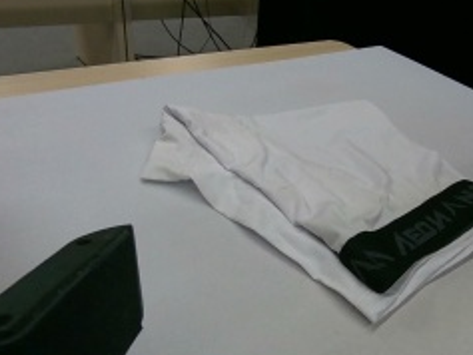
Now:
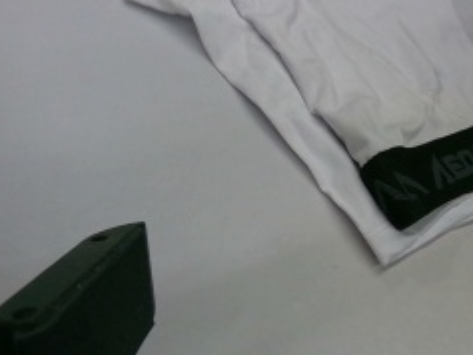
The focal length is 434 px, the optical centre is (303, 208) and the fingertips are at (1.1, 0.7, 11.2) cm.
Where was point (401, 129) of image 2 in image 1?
[364, 219]
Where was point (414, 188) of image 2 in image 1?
[382, 259]
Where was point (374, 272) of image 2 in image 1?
[368, 330]
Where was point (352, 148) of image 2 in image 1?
[329, 242]
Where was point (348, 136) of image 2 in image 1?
[324, 234]
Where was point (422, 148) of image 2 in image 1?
[384, 229]
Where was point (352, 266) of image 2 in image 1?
[349, 329]
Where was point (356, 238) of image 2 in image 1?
[347, 307]
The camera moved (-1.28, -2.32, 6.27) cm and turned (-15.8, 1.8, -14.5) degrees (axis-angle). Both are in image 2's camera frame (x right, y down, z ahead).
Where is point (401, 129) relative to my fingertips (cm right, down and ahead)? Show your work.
Same point in image 1: (364, 219)
Lens distortion: small
Without the rotation = (364, 219) rotated by (15.8, -1.8, 14.5) degrees = (362, 112)
Shift in x = 362 - 401 = -39 px
Pixels from centre = 362 - 303 = 59 px
Depth = (focal length · move right - pixels from centre · move ahead) / shift = (434 · (-1.28) - 59 · 6.27) / (-39) = (-555.52 - 369.93) / (-39) = -925.45 / (-39) = 23.7 cm
Right of the camera = (x - centre x) · depth / focal length = (401 - 303) · 23.7 / 434 = 5.4 cm
Down from the camera = (y - centre y) · depth / focal length = (129 - 208) · 23.7 / 434 = -4.3 cm
Offset = (right, down, depth) - fingertips = (5.4, -4.3, 23.7) - (1.1, 0.7, 11.2) = (4.3, -5.0, 12.5) cm
Between the fingers? no
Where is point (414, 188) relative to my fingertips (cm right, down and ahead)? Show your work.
Same point in image 1: (382, 259)
Lens distortion: small
Without the rotation = (382, 259) rotated by (15.8, -1.8, 14.5) degrees = (368, 156)
Shift in x = 368 - 414 = -46 px
Pixels from centre = 368 - 303 = 65 px
Depth = (focal length · move right - pixels from centre · move ahead) / shift = (434 · (-1.28) - 65 · 6.27) / (-46) = (-555.52 - 407.55) / (-46) = -963.07 / (-46) = 20.9 cm
Right of the camera = (x - centre x) · depth / focal length = (414 - 303) · 20.9 / 434 = 5.3 cm
Down from the camera = (y - centre y) · depth / focal length = (188 - 208) · 20.9 / 434 = -1.0 cm
Offset = (right, down, depth) - fingertips = (5.3, -1.0, 20.9) - (1.1, 0.7, 11.2) = (4.2, -1.7, 9.7) cm
Between the fingers? no
